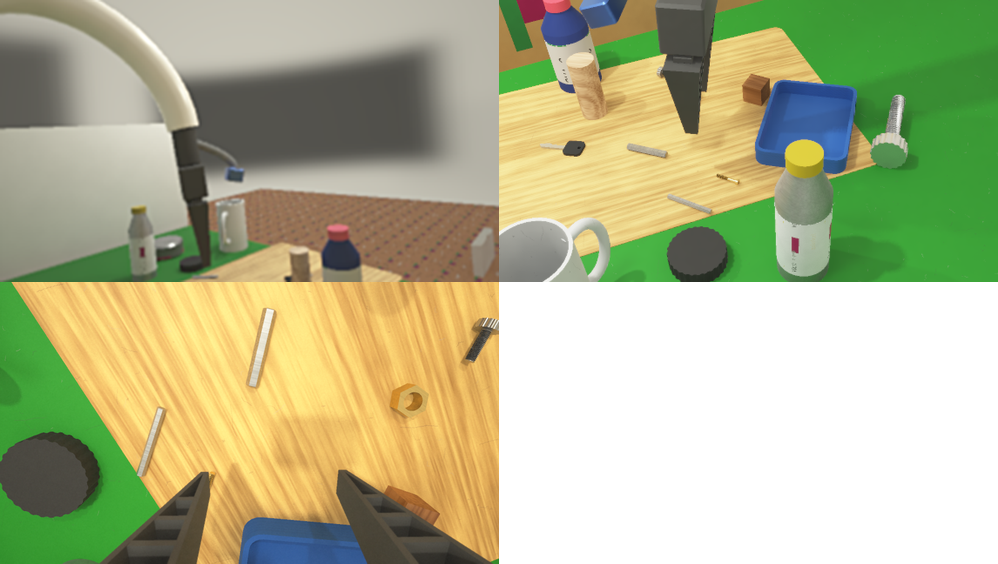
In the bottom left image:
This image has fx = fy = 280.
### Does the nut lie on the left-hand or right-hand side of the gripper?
Easy: right.

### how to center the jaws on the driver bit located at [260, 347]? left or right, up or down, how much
About 5 millimetres left and 60 millimetres up.

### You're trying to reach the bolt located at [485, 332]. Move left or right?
Easy: right.

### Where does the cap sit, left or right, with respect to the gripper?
My answer: left.

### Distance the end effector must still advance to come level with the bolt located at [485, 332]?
66 millimetres or so.

